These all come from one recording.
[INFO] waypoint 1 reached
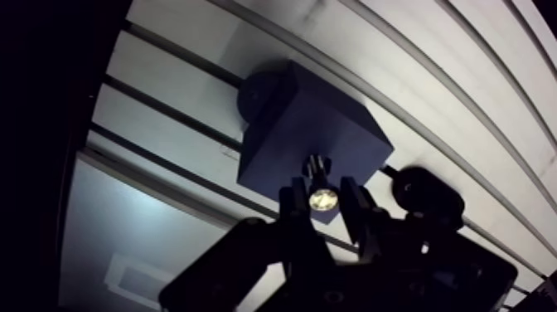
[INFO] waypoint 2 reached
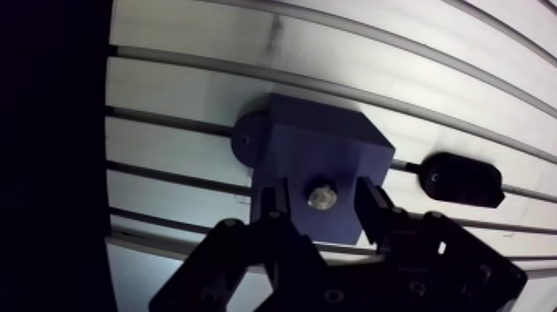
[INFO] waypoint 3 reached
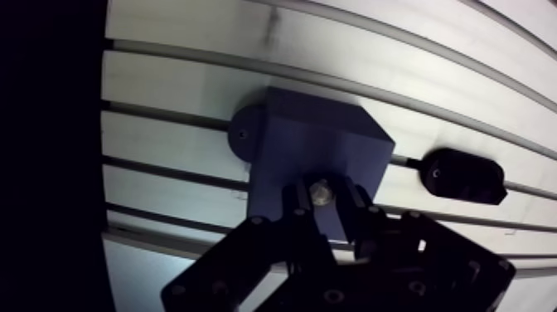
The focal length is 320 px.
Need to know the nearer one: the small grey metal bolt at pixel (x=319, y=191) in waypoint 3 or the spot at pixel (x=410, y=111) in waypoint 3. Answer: the small grey metal bolt at pixel (x=319, y=191) in waypoint 3
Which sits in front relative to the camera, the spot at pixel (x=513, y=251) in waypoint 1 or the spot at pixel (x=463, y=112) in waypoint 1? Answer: the spot at pixel (x=463, y=112) in waypoint 1
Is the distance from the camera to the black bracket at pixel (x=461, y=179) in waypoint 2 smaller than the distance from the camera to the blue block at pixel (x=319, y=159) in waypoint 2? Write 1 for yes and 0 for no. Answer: 0
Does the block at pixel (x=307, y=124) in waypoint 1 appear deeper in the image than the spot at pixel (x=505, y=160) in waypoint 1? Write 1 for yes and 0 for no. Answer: 0
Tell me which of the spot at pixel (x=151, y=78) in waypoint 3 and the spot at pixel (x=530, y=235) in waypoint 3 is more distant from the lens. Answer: the spot at pixel (x=530, y=235) in waypoint 3
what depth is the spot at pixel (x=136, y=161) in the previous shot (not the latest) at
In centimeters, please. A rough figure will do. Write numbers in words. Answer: twenty-five centimetres
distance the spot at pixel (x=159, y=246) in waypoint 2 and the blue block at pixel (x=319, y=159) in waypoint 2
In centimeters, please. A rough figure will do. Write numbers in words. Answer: nineteen centimetres
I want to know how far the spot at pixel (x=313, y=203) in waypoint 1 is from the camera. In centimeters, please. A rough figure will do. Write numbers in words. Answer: seventeen centimetres
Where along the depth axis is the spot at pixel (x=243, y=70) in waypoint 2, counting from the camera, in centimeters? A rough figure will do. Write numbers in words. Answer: twenty-three centimetres
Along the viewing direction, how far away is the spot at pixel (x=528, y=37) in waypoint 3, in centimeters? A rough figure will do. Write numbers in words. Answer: twenty-one centimetres
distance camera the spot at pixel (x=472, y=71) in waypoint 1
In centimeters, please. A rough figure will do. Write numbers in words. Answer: twenty-three centimetres
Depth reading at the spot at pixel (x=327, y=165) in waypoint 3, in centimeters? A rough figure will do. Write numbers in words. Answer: eighteen centimetres
